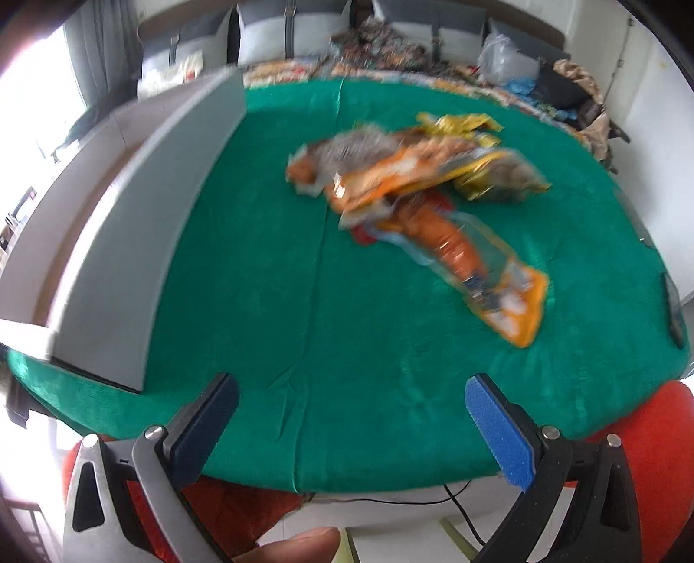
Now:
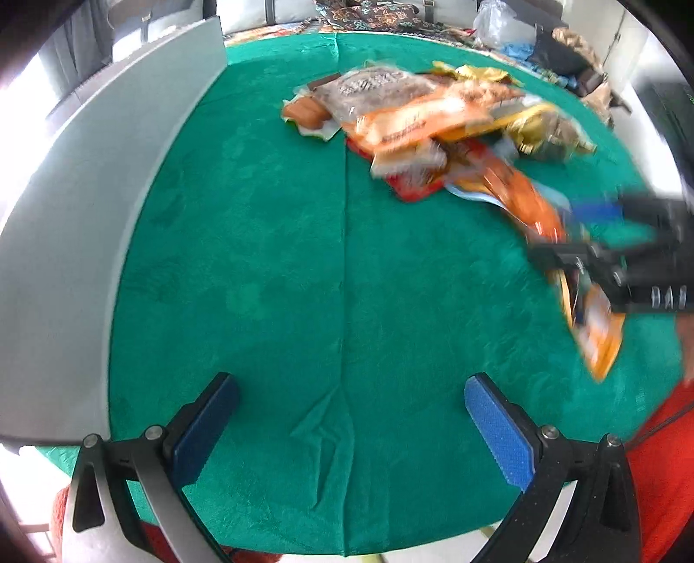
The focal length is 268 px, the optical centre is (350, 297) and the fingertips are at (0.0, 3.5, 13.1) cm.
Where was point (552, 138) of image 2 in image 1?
[501, 183]
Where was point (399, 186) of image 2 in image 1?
[358, 233]
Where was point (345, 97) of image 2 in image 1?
[330, 160]
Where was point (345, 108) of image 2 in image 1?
[329, 171]
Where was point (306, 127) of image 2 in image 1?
[302, 182]
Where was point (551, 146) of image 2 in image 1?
[502, 190]
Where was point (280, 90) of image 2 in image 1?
[287, 144]
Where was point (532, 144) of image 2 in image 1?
[480, 190]
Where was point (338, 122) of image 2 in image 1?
[324, 182]
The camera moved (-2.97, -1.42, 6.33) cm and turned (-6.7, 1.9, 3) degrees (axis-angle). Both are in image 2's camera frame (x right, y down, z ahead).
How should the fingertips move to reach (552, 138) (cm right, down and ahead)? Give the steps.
In image 1: (501, 183)
Lens distortion: too large to triangulate
Depth by eye ≈ 14.1 cm
Right of the camera ≈ 16.5 cm
Down from the camera ≈ -13.0 cm
From the fingertips = (right, down, depth) - fingertips = (16.5, -13.0, 14.1) - (0.0, 3.5, 13.1) = (16.5, -16.5, 1.0) cm
Between the fingers? no
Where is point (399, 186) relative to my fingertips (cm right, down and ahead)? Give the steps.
In image 1: (358, 233)
Lens distortion: small
Without the rotation = (358, 233) rotated by (6.7, -1.9, -3) degrees = (345, 199)
Shift in x = 345 - 399 = -54 px
Pixels from centre = 345 - 350 = -5 px
Depth = (focal length × move right - pixels from centre × move ahead) / shift = (268 × (-2.97) - (-5) × 6.33) / (-54) = (-795.96 - (-31.65)) / (-54) = -764.31 / (-54) = 14.2 cm
Right of the camera ≈ 2.8 cm
Down from the camera ≈ -6.3 cm
From the fingertips = (right, down, depth) - fingertips = (2.8, -6.3, 14.2) - (0.0, 3.5, 13.1) = (2.8, -9.8, 1.1) cm
Between the fingers? no
